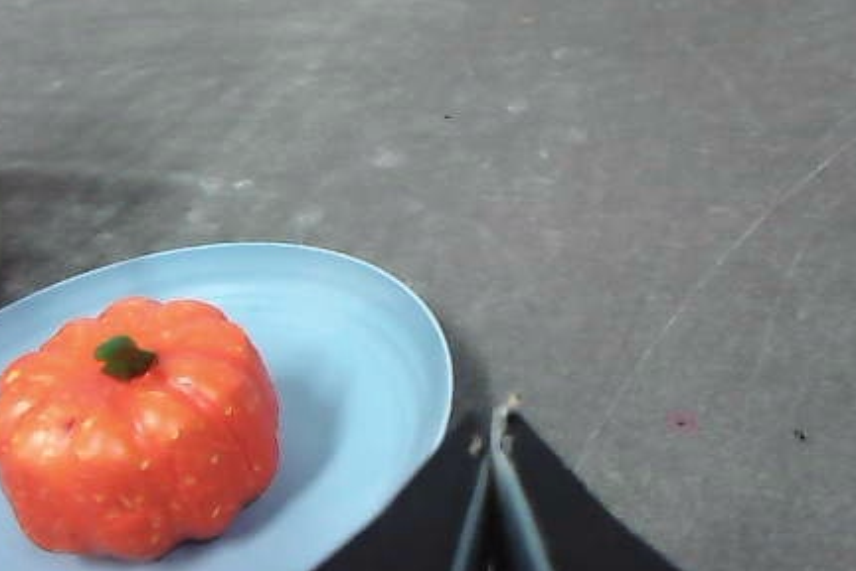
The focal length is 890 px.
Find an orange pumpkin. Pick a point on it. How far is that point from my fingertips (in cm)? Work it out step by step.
Where the fingertips would meet: pixel (491, 433), depth ≈ 13.4 cm
Orange pumpkin: pixel (135, 427), depth ≈ 23.9 cm
Ahead = object depth - fingertip depth = 23.9 - 13.4 = 10.5 cm
Right of the fingertips ≈ -9.5 cm
Down from the fingertips ≈ 1.9 cm
Distance = √(ahead² + right² + down²) = √(10.5² + (-9.5)² + 1.9²) = 14.3 cm
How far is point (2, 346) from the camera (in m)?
0.336
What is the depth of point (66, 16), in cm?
74.7
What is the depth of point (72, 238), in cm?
43.8
